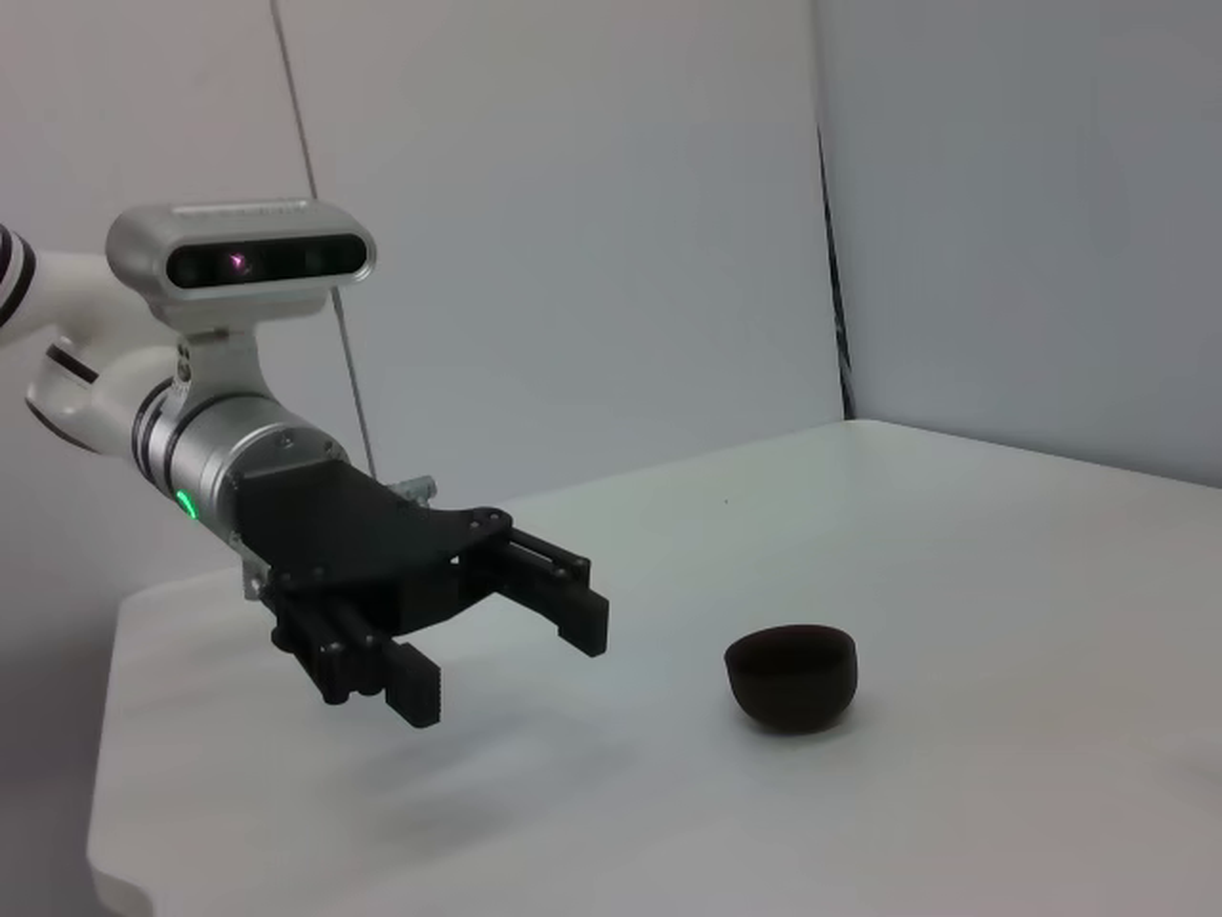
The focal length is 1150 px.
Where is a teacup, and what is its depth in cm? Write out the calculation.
Position in the image: (791, 677)
Edges: (730, 680), (856, 680)
Span in the image = 856 - 730 = 126 px
Actual span ≈ 4.9 cm
Distance = focal length × actual span / span in the image = 1150 × 4.9 / 126 = 44.7 cm
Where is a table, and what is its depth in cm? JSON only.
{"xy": [115, 765], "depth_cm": 52.6}
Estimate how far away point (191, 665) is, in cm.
64.1
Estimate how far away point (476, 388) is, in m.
0.87
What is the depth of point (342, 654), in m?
0.38
